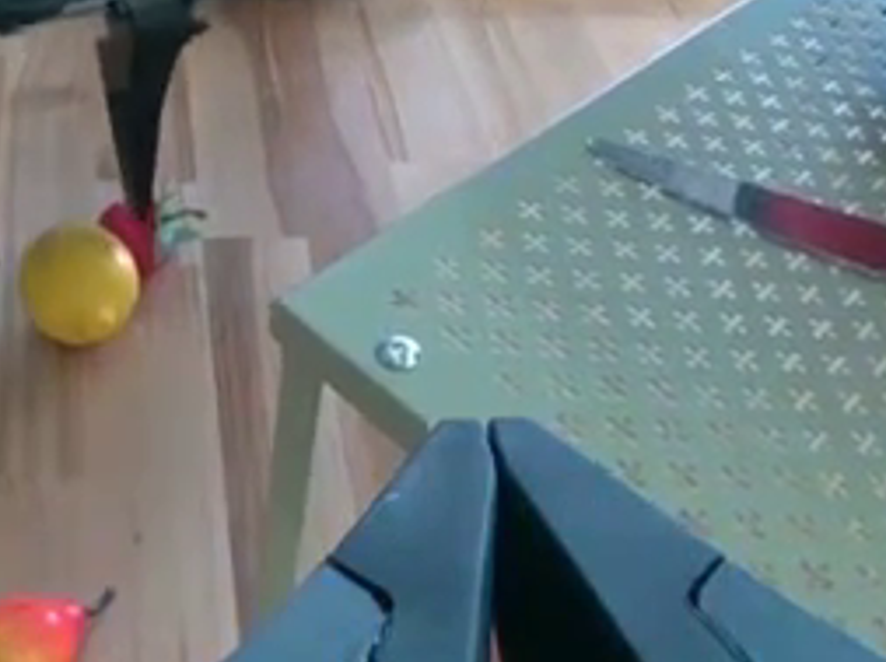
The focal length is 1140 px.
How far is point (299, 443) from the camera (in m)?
0.301
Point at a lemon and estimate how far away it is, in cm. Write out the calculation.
Position in the image: (78, 267)
Edge pixels: (78, 225), (78, 345)
Size in pixels = 345 - 225 = 120 px
Physical size: about 4.4 cm
Depth = focal length * physical size / size in pixels = 1140 * 4.4 / 120 = 41.8 cm
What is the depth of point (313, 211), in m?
0.504
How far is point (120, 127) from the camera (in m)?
0.415
